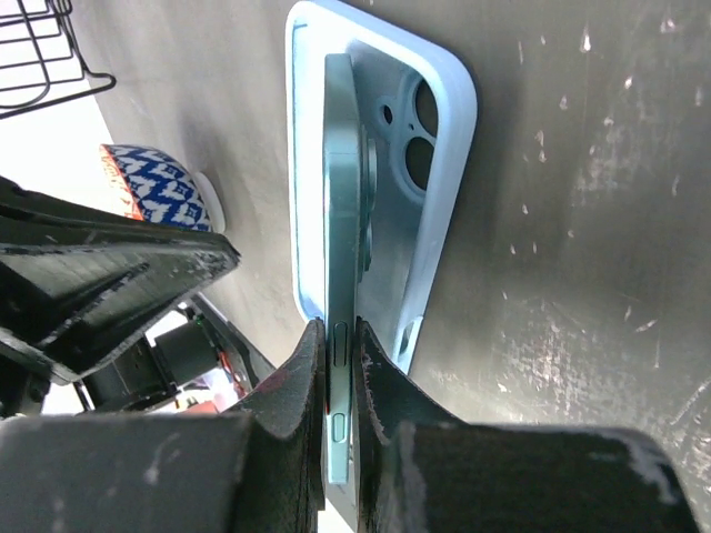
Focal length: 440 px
### Tell which is farther away: the surface at (x=311, y=262) or the surface at (x=580, y=432).
[A] the surface at (x=580, y=432)
[B] the surface at (x=311, y=262)
[B] the surface at (x=311, y=262)

### Length of the straight line joining the surface at (x=670, y=331) and the surface at (x=128, y=176)?
[A] 27.0 centimeters
[B] 57.3 centimeters
[C] 6.0 centimeters
[D] 12.7 centimeters
[A] 27.0 centimeters

### Where along the depth axis is the surface at (x=670, y=331), counting from the camera?
[A] 4.7 centimeters
[B] 2.4 centimeters
[C] 9.1 centimeters
[D] 1.2 centimeters
[C] 9.1 centimeters

### Checking: how far is the surface at (x=128, y=176) from my camera right now?
[A] 2.6 centimeters
[B] 5.6 centimeters
[C] 12.0 centimeters
[D] 25.7 centimeters
[D] 25.7 centimeters

### Farther one, the surface at (x=396, y=174) or the surface at (x=54, y=43)?
[A] the surface at (x=396, y=174)
[B] the surface at (x=54, y=43)
[B] the surface at (x=54, y=43)

